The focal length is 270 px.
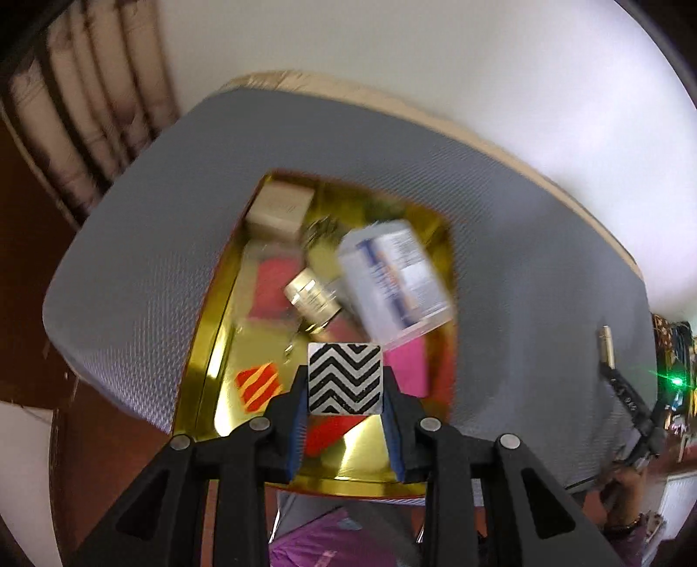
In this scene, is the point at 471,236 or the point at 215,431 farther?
the point at 471,236

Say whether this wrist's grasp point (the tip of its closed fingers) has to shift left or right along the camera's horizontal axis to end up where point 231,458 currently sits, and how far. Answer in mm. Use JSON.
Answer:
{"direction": "left", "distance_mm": 31}

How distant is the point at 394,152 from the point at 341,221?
0.180 meters

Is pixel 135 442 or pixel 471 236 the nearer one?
pixel 471 236

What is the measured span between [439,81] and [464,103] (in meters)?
0.066

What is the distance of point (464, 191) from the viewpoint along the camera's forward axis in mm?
333

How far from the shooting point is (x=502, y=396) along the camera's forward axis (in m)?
0.232

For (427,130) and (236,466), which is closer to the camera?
(236,466)

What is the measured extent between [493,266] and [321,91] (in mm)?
426

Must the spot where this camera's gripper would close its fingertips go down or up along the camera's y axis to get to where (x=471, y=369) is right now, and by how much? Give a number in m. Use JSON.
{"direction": "down", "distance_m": 0.035}

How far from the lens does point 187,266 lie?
0.235 metres

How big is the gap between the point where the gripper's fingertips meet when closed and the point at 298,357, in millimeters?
97

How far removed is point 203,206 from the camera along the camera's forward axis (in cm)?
26.2

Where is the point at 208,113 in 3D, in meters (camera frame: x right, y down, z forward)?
(-0.237, -0.323, 0.336)

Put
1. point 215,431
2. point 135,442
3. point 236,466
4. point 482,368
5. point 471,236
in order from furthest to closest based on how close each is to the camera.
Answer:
1. point 135,442
2. point 471,236
3. point 482,368
4. point 215,431
5. point 236,466

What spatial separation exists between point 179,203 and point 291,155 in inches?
6.13

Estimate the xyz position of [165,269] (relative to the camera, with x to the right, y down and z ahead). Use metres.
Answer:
(-0.185, -0.031, 0.229)

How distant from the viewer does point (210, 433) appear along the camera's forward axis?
0.182m

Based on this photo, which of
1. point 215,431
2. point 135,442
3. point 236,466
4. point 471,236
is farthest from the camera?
point 135,442

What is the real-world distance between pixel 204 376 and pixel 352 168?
28.9cm

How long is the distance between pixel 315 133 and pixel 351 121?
71mm

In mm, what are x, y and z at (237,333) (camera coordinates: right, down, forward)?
(-93, 29, 216)

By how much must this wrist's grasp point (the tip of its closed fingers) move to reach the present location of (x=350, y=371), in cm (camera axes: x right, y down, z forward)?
(0.2, -0.5, -2.3)

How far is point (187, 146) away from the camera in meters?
0.299

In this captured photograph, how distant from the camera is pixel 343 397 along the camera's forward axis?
0.105 m

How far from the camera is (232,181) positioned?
28.1 centimetres

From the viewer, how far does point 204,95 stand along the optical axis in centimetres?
47.3
